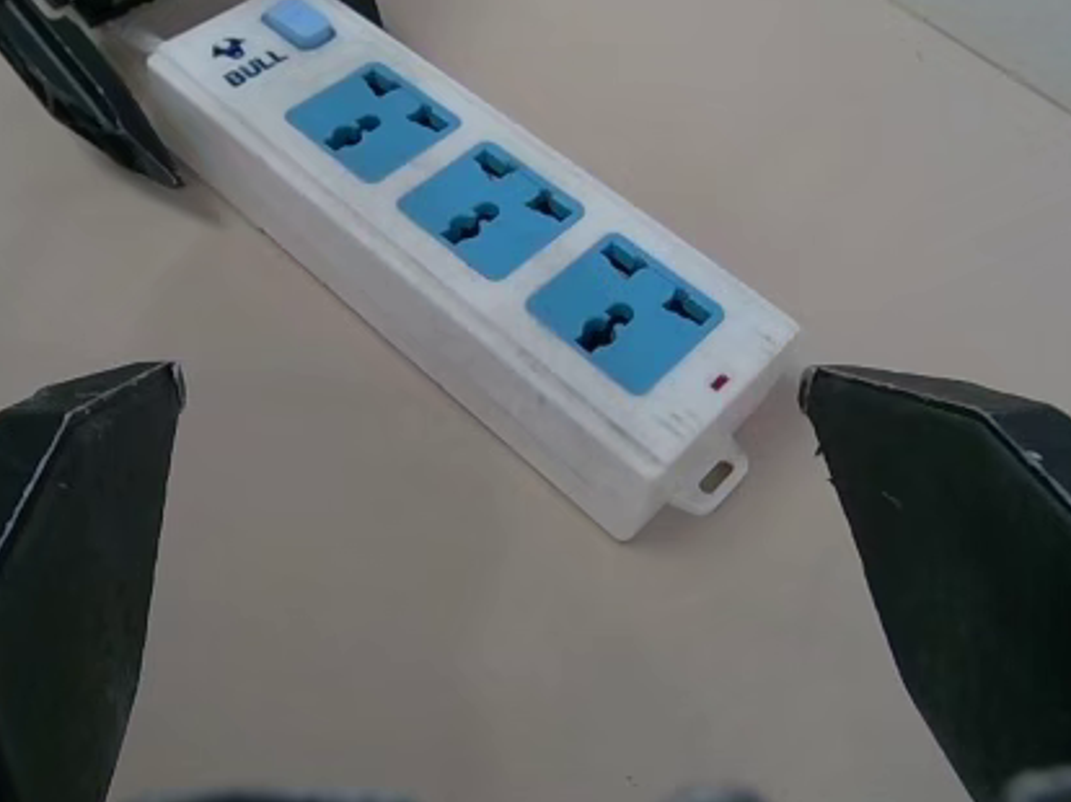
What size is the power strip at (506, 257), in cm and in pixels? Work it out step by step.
Actual span ≈ 18.2 cm
Endpoints: (228, 14), (746, 467)
Span in pixels = sqrt((746 - 228)^2 + (467 - 14)^2) = 688 px
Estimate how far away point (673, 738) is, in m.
0.204
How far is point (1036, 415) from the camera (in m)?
0.074
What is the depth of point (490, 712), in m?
0.207
